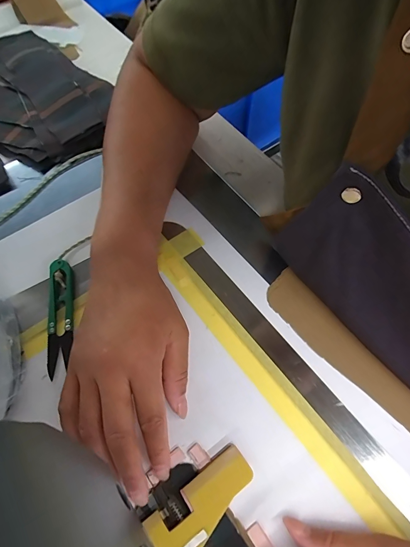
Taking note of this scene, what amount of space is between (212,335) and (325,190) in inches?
5.62

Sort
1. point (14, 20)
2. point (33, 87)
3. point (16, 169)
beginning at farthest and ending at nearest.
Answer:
point (14, 20), point (33, 87), point (16, 169)

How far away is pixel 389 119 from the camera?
7.18 inches

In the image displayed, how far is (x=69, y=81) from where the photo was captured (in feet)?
1.332

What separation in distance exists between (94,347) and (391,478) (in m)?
0.231

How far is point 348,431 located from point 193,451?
4.69 inches

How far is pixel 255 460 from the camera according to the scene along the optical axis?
0.731 feet

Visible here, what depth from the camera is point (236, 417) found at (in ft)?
0.788

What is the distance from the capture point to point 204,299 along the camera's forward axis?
282 millimetres

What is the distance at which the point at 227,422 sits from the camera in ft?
0.784

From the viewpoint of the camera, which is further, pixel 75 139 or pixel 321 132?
pixel 75 139

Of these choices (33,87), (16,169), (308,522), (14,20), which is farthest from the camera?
(14,20)

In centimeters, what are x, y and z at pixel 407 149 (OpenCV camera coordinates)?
(12.3, -7.4, 19.4)

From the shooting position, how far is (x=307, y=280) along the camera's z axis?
256 millimetres

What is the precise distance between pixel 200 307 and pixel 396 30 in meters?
0.217

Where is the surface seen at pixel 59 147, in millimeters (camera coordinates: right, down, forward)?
(-164, -141, 361)

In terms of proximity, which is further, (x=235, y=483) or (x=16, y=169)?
(x=16, y=169)

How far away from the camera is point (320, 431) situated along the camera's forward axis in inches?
9.19

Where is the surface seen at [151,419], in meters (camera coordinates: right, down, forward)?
(-0.036, 0.099, 0.206)

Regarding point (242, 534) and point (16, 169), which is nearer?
point (242, 534)

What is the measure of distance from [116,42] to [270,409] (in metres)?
0.563

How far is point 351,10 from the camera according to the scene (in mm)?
181

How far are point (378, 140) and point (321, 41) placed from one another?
2.77 inches
